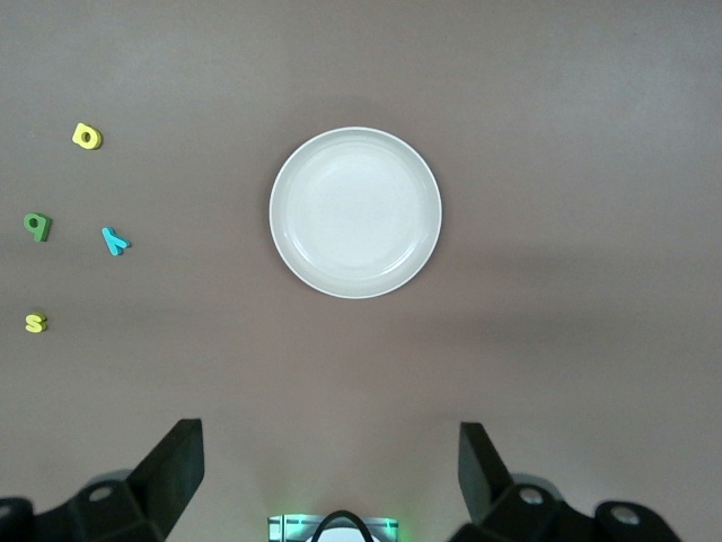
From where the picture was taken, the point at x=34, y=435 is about 0.61 meters away.
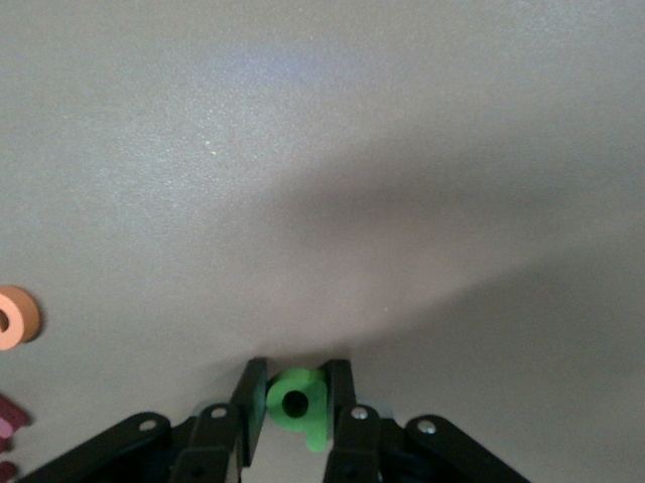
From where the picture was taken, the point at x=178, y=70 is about 0.14 meters away.
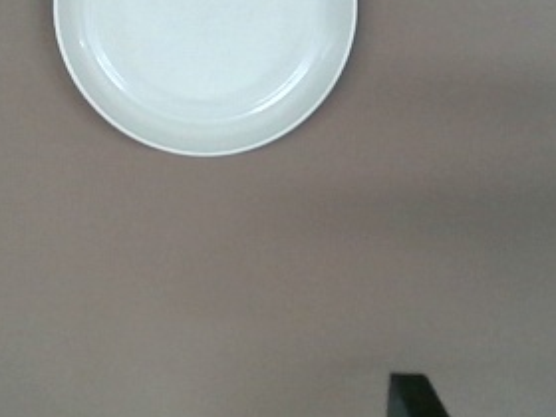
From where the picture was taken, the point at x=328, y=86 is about 0.52 meters away.
